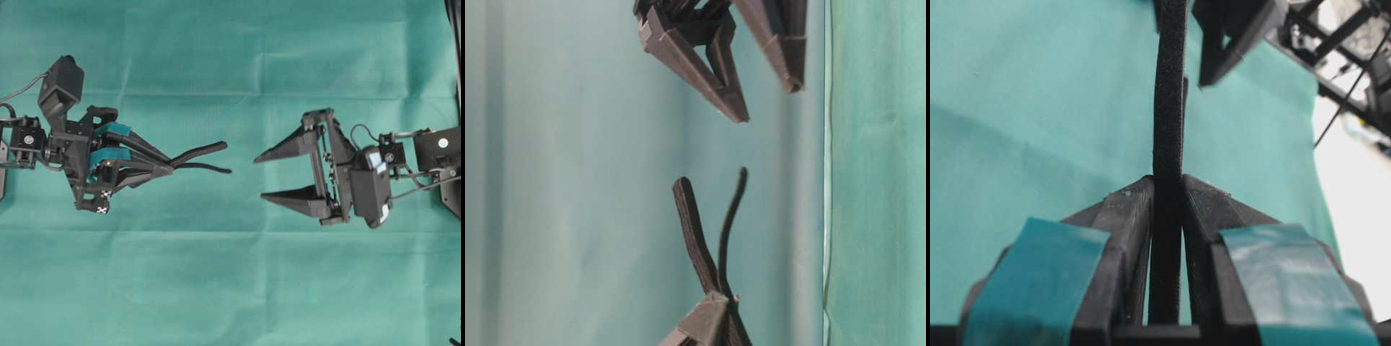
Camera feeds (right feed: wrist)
Q: Quick check: how far is pixel (x=1298, y=138) from the Velcro @ (x=1169, y=109)?
A) 27.8 centimetres
B) 84.3 centimetres
C) 48.4 centimetres
A: C
Q: Out of pixel (x=1336, y=156) and pixel (x=962, y=173), which one is the farther away?
A) pixel (x=1336, y=156)
B) pixel (x=962, y=173)
A: A
Q: Tell me the distance between the camera and pixel (x=1341, y=238).
A) 52.3 centimetres
B) 13.1 centimetres
C) 26.2 centimetres
D) 104.4 centimetres
A: A
Q: Compute the depth of the Velcro @ (x=1169, y=109) in camera coordinates.
A) 14.6 centimetres
B) 24.0 centimetres
A: A
Q: Calculate the distance from pixel (x=1336, y=156) to pixel (x=1341, y=238).
A) 5.1 centimetres
B) 8.7 centimetres
C) 14.8 centimetres
A: C
